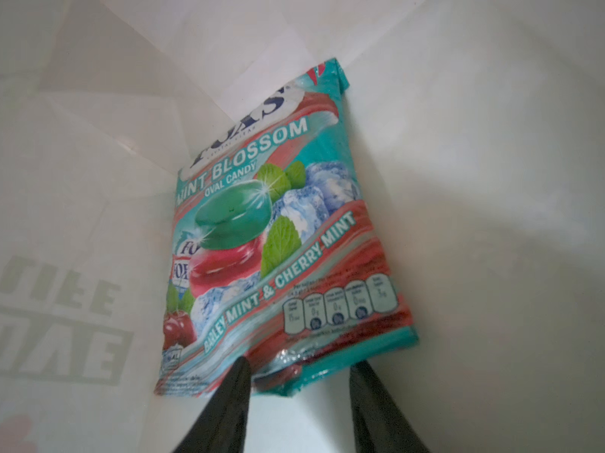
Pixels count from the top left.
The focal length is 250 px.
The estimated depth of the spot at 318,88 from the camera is 12.9 centimetres.
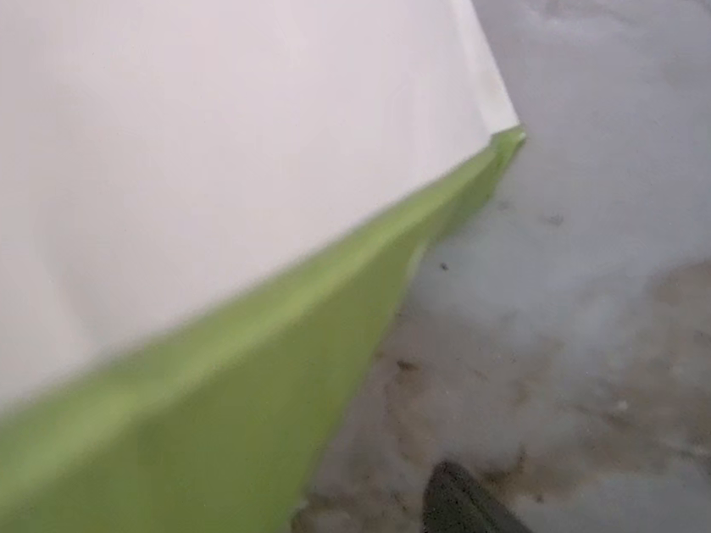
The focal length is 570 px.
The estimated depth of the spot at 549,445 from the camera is 11.5 centimetres.
